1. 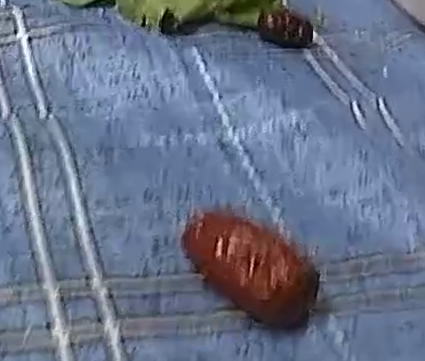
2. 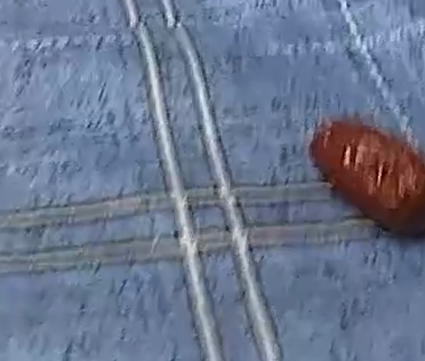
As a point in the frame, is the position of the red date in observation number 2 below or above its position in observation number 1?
above

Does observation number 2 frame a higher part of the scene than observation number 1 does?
no

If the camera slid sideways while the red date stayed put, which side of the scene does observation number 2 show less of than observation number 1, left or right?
right

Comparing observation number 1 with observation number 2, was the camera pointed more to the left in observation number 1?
no

